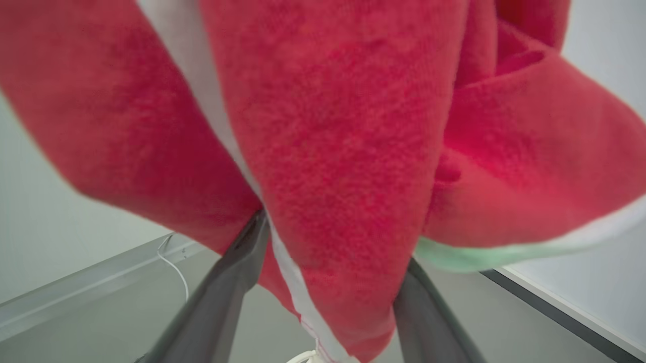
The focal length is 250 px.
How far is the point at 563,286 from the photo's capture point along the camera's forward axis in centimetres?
53.8

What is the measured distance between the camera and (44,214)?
39.9 cm

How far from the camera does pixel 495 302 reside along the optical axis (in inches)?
21.44

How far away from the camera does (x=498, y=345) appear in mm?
522

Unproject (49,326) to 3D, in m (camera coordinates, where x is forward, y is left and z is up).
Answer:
(0.404, 0.479, -0.220)

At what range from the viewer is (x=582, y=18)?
1.215 ft

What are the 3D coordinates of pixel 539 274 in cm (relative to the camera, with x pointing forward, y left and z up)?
(55.9, -51.5, -17.0)

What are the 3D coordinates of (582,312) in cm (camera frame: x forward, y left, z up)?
(51.8, -58.9, -24.8)

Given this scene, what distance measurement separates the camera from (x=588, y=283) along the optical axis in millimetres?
500

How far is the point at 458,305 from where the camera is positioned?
1.867ft

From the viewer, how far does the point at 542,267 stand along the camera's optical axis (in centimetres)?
55.0

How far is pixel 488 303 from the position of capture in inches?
21.40
